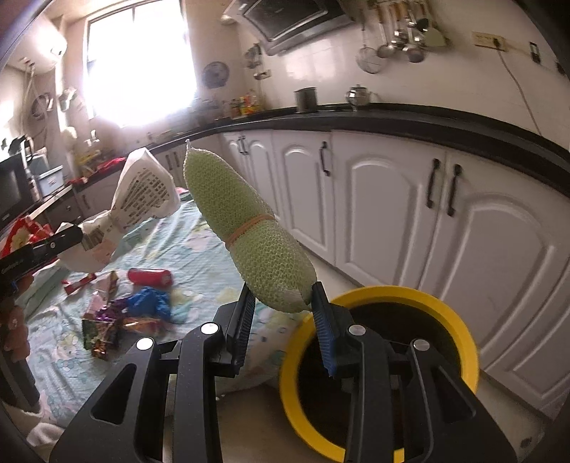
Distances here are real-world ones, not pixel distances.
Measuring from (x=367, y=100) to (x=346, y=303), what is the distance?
3.472 ft

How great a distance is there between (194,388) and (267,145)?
44.89 inches

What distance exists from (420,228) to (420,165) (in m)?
0.175

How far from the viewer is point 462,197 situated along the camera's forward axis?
376 millimetres

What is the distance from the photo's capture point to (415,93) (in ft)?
2.479

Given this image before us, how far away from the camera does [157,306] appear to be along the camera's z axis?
10.41 inches

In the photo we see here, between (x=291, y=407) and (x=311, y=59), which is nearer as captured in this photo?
(x=291, y=407)

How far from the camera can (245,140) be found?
126.4cm

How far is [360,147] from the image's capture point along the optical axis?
0.594 metres

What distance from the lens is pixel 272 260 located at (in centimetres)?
10.4

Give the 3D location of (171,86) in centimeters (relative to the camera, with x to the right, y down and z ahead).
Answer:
(-112.6, -149.3, 162.5)

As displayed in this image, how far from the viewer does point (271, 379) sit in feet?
0.810

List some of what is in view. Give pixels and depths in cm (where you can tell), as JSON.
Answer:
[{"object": "blue bag", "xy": [149, 302], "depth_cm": 26.3}, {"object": "green foam net roll", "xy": [249, 231]}, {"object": "yellow-rimmed trash bin", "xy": [459, 320], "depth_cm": 22.8}]

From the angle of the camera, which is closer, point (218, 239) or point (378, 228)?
point (218, 239)

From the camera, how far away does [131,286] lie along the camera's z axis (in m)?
0.333

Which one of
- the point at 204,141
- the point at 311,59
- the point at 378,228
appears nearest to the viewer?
the point at 378,228

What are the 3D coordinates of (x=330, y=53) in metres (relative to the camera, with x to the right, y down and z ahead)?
(0.301, -1.143, 1.010)

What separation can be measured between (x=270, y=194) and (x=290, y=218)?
218 millimetres
